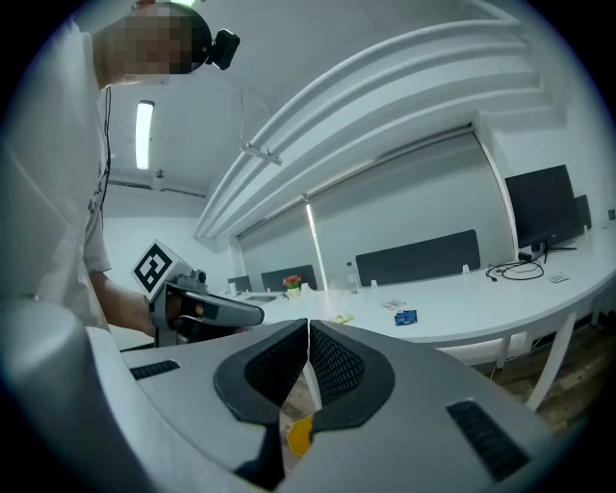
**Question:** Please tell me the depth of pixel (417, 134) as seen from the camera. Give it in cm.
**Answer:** 80.9 cm

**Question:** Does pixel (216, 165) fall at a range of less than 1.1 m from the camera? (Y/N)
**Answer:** N

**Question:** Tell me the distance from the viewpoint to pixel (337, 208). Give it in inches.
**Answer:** 55.6 in

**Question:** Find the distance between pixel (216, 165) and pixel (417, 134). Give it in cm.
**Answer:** 325.3 cm

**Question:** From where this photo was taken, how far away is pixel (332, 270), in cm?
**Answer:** 150.1 cm

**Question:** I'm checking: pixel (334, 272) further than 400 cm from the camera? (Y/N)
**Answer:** N

